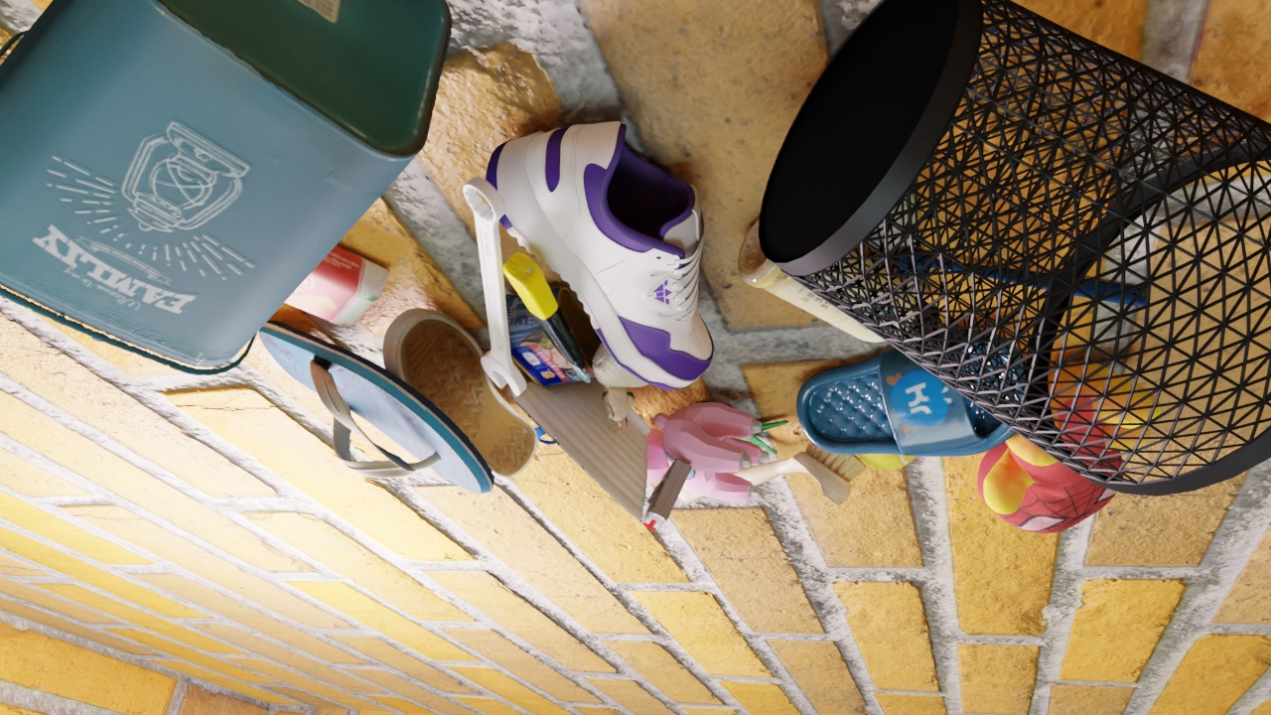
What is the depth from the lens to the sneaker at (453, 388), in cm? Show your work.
Edge pixels: (395, 319), (533, 452)
Real span across the view ≈ 18.5 cm
Span in the image = √((533 - 395)² + (452 - 319)²) = 192 px
Focal length ≈ 910 px
Distance = focal length · real span / span in the image = 910 · 18.5 / 192 = 87.7 cm
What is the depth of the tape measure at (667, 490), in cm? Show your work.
Edge pixels: (682, 460), (647, 528)
Real span across the view ≈ 7.3 cm
Span in the image = √((682 - 647)² + (528 - 460)²) = 76 px
Distance = focal length · real span / span in the image = 910 · 7.3 / 76 = 87.4 cm
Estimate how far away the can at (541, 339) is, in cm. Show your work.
Edge pixels: (508, 294), (579, 382)
Real span across the view ≈ 9.7 cm
Span in the image = √((579 - 508)² + (382 - 294)²) = 113 px
Distance = focal length · real span / span in the image = 910 · 9.7 / 113 = 78.1 cm
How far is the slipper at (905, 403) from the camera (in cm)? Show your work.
Edge pixels: (797, 419), (1006, 425)
Real span across the view ≈ 17.6 cm
Span in the image = √((1006 - 797)² + (425 - 419)²) = 209 px
Distance = focal length · real span / span in the image = 910 · 17.6 / 209 = 76.6 cm
